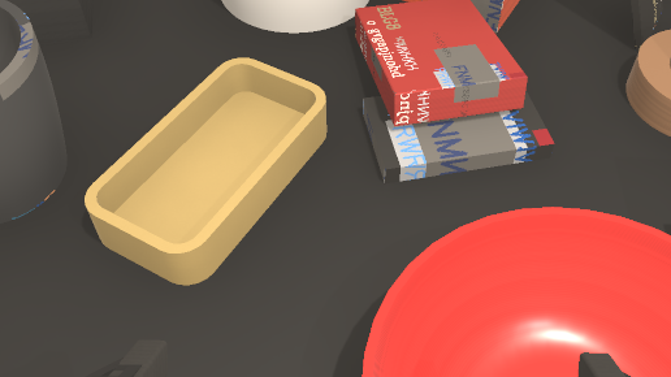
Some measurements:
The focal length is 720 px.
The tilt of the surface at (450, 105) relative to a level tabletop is 80 deg.
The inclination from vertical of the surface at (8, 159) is 6 deg.
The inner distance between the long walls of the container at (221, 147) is 0.045 metres.
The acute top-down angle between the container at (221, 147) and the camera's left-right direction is 59 deg.
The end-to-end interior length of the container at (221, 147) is 0.094 metres.
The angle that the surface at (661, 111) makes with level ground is 90 deg.
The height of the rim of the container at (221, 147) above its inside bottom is 0.017 metres.
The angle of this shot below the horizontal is 50 deg.
